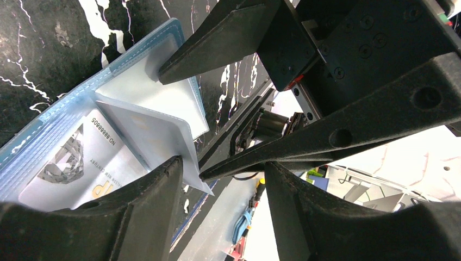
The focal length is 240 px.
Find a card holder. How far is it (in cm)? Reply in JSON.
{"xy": [151, 112], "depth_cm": 11.9}
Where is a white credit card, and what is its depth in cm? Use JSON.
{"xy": [93, 166], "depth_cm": 13.4}
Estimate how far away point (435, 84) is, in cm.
7.6
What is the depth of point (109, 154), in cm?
14.1
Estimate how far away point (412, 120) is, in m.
0.08
